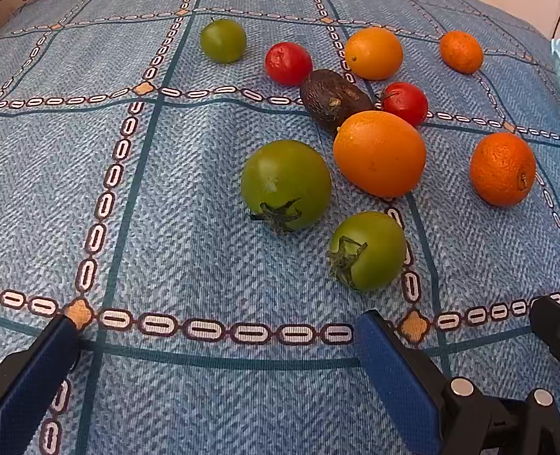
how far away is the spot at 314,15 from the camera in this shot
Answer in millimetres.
264 millimetres, roughly.

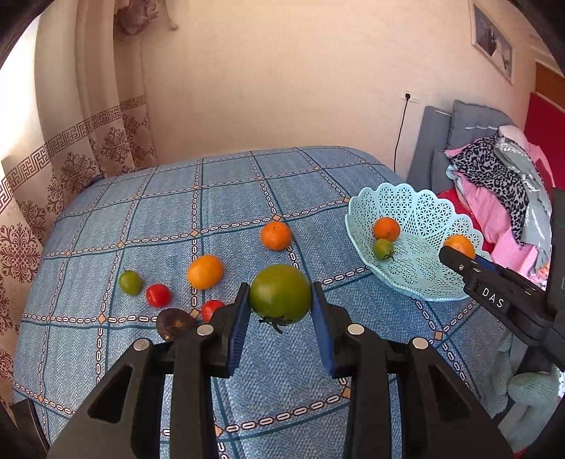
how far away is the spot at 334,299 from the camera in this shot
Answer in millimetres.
234 millimetres, roughly.

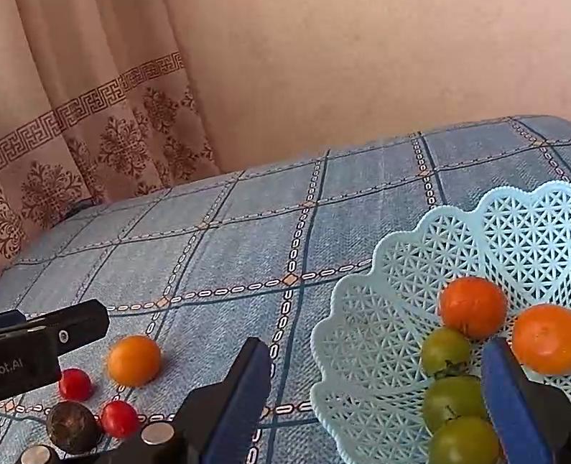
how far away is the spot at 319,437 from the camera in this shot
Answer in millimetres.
226 millimetres, roughly.

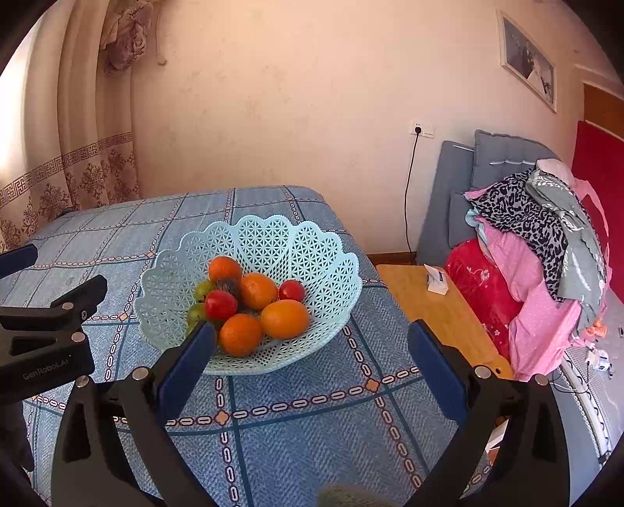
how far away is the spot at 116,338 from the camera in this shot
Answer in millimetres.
192 millimetres, roughly.

